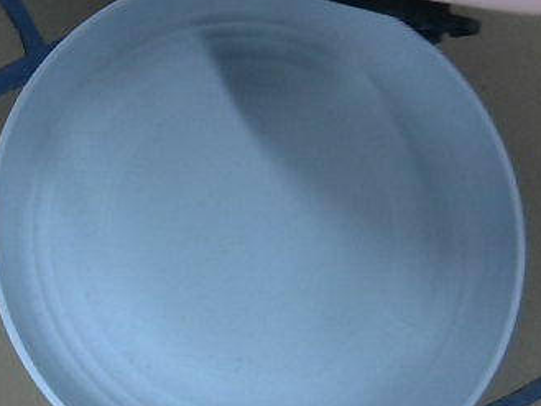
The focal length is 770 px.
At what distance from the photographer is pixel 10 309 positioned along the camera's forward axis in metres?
0.28

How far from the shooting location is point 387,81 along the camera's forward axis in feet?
1.03

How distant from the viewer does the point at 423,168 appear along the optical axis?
32.2cm

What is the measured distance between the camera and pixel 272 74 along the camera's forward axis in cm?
32.1

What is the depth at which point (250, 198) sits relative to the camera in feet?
1.07

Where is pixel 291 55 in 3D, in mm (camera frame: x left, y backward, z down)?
(-9, -318, -61)

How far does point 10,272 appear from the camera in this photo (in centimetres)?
28.5

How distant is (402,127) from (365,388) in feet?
0.36

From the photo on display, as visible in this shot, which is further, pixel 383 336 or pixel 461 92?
pixel 383 336

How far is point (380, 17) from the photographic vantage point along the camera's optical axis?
0.967 feet

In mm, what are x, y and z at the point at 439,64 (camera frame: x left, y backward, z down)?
(-65, -297, -53)

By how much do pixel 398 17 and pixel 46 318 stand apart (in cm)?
17.8

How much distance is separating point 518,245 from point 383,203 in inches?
2.37

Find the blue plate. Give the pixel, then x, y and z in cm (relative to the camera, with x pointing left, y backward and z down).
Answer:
(254, 244), at (0.7, -32.7, 1.8)

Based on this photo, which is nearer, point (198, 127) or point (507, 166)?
point (507, 166)

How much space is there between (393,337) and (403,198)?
0.194 ft

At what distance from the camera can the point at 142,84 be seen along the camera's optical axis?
1.038ft

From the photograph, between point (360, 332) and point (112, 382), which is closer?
point (112, 382)
